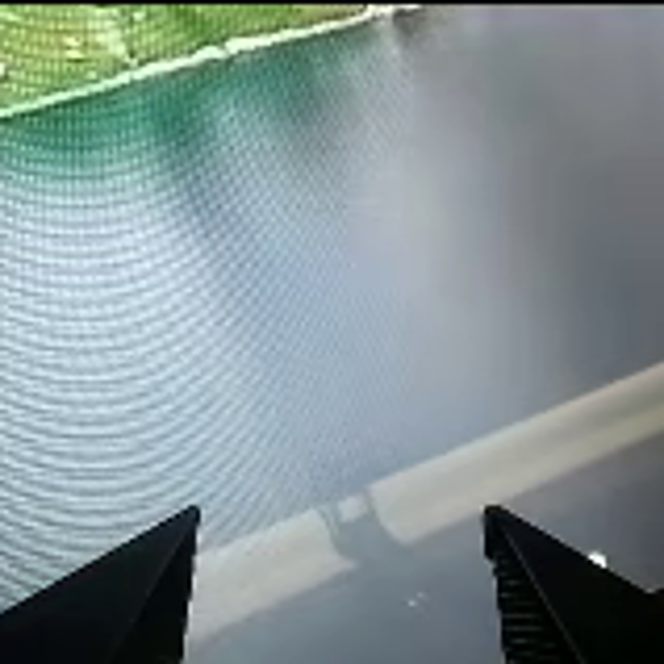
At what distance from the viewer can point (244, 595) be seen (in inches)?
10.66

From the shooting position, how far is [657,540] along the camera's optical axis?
0.31 m

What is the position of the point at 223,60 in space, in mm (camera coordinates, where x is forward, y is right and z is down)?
(258, -28, -69)

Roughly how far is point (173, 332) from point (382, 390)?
6.1 cm

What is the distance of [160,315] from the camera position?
25.8 centimetres

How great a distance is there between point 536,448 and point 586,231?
0.215ft

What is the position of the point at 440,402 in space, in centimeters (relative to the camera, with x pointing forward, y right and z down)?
(28.6, 3.1, 2.0)

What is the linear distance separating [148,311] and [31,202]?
0.128ft

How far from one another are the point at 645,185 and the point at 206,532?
6.43 inches

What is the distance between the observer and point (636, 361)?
30.6 cm

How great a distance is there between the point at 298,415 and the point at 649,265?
11.7 centimetres

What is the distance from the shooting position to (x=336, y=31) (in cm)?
26.6

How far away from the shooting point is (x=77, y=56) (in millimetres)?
244

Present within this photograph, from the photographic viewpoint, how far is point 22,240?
245mm

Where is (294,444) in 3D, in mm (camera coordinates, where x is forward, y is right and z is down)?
(273, -10, 31)

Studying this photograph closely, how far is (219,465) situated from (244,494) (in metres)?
0.01

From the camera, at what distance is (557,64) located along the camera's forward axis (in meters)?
0.29

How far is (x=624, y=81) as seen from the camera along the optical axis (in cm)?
29.6
